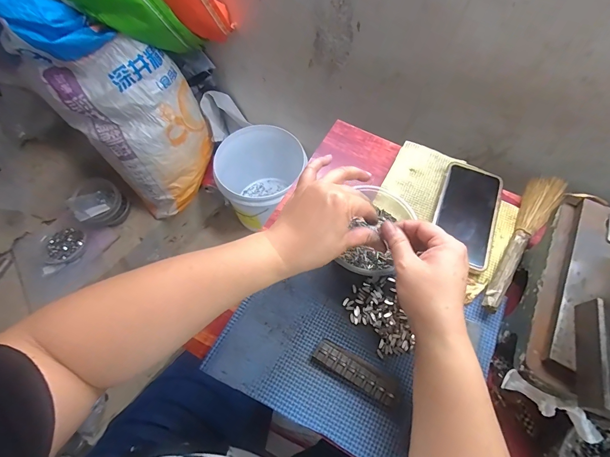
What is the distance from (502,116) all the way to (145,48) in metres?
0.754

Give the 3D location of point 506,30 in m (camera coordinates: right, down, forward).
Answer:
(0.284, -0.280, 0.468)

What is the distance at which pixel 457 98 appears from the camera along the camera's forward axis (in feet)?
1.899

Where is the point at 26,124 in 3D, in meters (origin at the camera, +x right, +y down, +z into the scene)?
(-0.760, -0.283, 0.902)

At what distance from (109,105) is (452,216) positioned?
0.772 meters

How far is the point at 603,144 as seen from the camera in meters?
0.497

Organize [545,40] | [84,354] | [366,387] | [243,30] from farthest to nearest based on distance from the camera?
[243,30], [545,40], [366,387], [84,354]

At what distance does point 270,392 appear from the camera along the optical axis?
1.140ft

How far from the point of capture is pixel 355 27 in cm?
61.3

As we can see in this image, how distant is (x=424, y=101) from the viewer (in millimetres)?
625

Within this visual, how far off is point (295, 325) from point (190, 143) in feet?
2.324

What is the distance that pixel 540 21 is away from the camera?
43.7 centimetres

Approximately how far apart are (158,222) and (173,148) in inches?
10.78

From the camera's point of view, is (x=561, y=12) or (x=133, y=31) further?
(x=133, y=31)

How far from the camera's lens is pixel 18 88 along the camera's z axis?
82.8cm

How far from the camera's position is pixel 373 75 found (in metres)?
0.672

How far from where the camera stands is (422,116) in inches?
25.62

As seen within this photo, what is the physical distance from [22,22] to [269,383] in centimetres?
73.8

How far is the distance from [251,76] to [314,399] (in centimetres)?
85.6

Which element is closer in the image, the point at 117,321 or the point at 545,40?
the point at 117,321

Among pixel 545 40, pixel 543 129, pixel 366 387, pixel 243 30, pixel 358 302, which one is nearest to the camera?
pixel 366 387

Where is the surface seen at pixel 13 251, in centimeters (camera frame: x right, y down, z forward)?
(-85.6, 6.6, 97.0)

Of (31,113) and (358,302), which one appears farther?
(31,113)
